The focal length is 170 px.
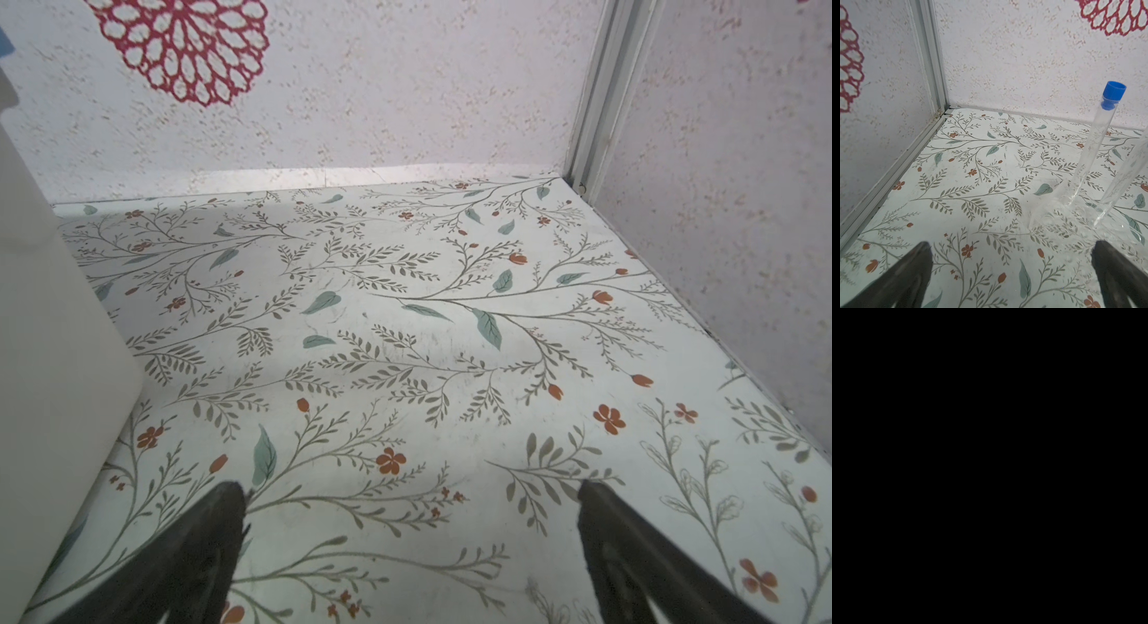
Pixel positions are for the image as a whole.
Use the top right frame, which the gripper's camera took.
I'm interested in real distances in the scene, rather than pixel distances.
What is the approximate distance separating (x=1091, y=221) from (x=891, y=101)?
389 mm

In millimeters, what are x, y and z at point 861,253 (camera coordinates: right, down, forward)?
(-142, 102, 209)

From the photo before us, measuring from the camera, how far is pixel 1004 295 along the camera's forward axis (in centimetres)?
17.2

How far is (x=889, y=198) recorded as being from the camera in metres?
0.259

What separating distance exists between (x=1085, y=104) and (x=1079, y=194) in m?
0.262

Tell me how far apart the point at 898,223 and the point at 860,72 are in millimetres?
218

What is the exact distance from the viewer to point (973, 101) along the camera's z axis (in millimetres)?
482

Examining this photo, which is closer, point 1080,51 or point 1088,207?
point 1088,207

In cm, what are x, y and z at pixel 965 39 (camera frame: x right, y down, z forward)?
(-6.1, -23.9, 39.3)

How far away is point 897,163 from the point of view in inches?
14.61

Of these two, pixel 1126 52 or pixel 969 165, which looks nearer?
pixel 969 165

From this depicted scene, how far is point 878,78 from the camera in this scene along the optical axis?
316 millimetres

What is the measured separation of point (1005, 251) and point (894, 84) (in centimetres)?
33.9

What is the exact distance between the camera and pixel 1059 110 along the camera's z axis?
438 mm

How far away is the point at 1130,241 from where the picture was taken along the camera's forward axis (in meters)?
0.199

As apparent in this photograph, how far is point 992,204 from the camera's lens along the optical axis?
0.245m

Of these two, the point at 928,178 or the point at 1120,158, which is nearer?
the point at 928,178
